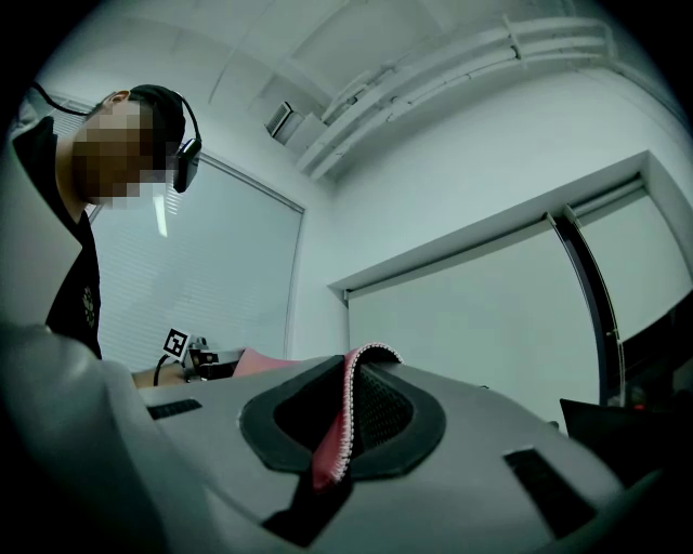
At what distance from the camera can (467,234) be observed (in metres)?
0.650

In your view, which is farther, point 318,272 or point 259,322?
point 318,272

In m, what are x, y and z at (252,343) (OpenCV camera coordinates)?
(-0.467, 0.332, 0.709)

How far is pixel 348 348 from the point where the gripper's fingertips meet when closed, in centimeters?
112.2

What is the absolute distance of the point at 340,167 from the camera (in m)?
1.692

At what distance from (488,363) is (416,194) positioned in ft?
3.080

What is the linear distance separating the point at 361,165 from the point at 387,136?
0.389m

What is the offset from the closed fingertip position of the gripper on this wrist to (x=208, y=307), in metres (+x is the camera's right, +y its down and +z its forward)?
(-0.628, 0.091, 0.502)

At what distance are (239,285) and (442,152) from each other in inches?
56.22

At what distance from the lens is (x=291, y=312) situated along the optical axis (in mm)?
907

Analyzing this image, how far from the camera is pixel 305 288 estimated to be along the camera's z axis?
103.0cm

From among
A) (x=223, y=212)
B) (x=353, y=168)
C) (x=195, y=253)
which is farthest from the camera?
(x=353, y=168)

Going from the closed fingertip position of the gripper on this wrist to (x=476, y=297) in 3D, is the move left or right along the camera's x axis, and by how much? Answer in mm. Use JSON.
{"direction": "right", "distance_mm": 593}

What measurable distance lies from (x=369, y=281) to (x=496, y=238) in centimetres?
77.9

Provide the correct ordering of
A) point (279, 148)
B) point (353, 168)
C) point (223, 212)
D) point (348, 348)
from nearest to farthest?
point (223, 212), point (348, 348), point (279, 148), point (353, 168)

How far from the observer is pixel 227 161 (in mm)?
812

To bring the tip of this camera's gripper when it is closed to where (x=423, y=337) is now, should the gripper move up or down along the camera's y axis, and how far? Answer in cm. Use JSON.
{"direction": "down", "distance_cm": 25.1}

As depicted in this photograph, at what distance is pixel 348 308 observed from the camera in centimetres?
125.5

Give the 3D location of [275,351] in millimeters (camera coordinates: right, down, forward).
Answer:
(-379, 394, 778)

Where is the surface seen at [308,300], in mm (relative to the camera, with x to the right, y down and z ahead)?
(-251, 152, 1012)

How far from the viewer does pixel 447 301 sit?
0.721 metres

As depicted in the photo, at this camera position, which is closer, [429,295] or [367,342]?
[429,295]

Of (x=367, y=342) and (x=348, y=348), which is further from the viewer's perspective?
(x=348, y=348)

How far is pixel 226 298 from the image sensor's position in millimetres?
686

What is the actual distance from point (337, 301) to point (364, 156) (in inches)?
57.79

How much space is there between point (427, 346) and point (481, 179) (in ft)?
2.873

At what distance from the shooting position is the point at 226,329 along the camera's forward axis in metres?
0.642
